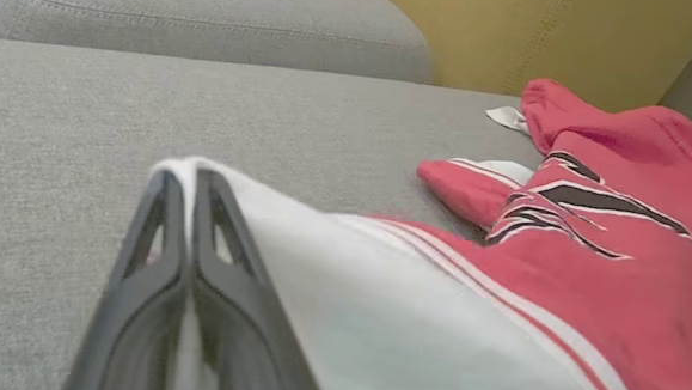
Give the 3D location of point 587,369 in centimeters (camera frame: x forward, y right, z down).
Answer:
(15.7, 5.4, 4.0)

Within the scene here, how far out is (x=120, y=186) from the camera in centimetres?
22.5

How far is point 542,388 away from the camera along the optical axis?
5.68 inches

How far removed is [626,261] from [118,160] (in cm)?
19.5

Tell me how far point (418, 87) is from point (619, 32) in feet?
1.307

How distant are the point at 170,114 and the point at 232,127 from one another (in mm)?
33

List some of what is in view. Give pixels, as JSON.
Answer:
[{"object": "white sleeve", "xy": [375, 355]}]

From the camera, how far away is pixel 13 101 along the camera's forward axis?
0.801 ft

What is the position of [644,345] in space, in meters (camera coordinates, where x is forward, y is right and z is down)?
(0.205, 0.086, 0.044)

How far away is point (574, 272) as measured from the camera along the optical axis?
226 mm

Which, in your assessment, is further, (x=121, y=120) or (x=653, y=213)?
(x=653, y=213)

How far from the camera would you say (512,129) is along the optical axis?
0.478 meters

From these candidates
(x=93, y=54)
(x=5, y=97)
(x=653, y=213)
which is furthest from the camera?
(x=93, y=54)

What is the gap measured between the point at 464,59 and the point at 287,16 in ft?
0.899

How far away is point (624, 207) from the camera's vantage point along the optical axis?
0.968 feet

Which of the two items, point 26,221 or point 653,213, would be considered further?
point 653,213

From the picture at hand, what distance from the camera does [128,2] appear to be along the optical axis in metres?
0.501

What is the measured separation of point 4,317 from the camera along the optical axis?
157 millimetres
